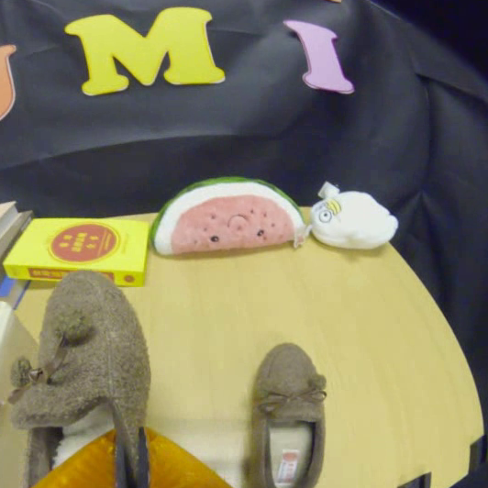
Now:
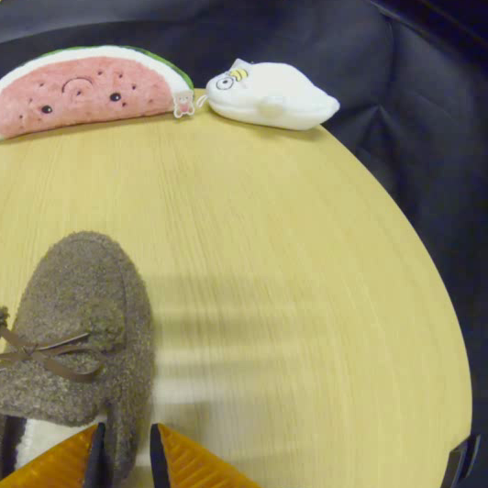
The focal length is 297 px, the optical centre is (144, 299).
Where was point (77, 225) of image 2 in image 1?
[265, 335]
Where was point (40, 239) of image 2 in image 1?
[246, 344]
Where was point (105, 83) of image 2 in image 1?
[256, 222]
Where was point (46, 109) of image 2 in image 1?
[214, 239]
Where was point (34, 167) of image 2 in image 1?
[214, 286]
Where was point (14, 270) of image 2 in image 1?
[237, 363]
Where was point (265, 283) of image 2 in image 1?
[365, 364]
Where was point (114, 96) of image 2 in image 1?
[259, 232]
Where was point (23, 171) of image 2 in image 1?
[207, 289]
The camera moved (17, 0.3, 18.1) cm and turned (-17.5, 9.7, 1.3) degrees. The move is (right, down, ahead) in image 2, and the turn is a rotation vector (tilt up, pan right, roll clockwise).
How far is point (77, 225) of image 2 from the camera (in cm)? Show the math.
Same point in image 1: (265, 335)
Lens distortion: too large to triangulate
Estimated depth ≈ 25.6 cm
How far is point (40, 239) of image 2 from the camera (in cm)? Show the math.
Same point in image 1: (246, 344)
Lens distortion: too large to triangulate
Estimated depth ≈ 24.8 cm
